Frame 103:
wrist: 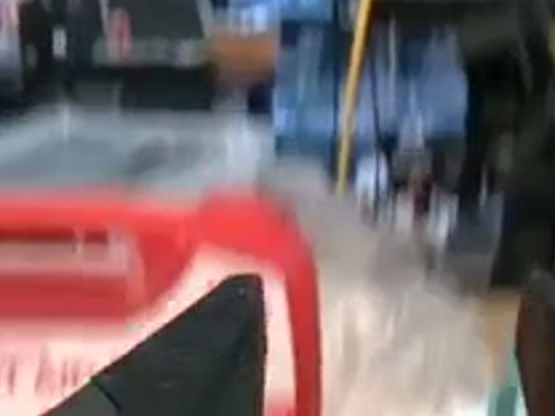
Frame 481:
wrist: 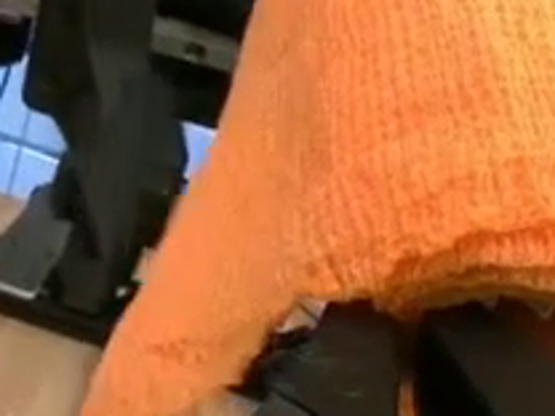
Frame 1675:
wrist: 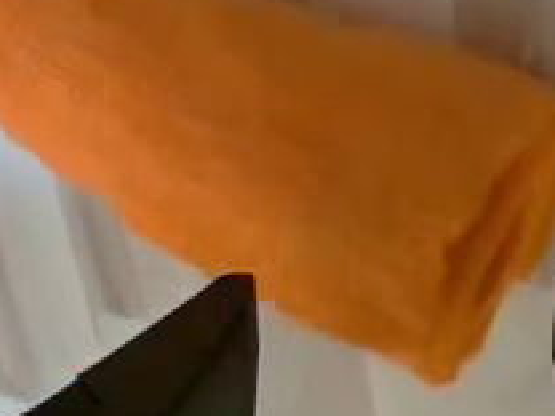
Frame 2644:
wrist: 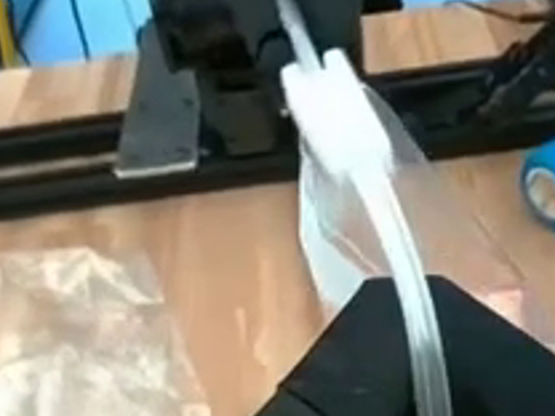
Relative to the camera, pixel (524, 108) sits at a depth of 0.510 m.
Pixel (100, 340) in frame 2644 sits 0.396 m from the camera.
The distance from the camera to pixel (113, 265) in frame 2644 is 0.429 m.
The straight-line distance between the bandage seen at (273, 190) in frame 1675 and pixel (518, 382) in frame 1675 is 0.077 m.
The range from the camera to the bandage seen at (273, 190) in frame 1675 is 0.136 m.
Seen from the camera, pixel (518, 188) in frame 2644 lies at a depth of 0.500 m.
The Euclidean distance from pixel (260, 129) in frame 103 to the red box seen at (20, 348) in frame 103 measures 0.356 m.
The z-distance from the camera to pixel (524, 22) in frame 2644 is 0.621 m.
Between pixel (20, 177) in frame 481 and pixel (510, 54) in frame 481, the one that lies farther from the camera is pixel (20, 177) in frame 481.
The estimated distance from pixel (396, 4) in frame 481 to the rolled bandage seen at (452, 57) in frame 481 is 0.013 m.
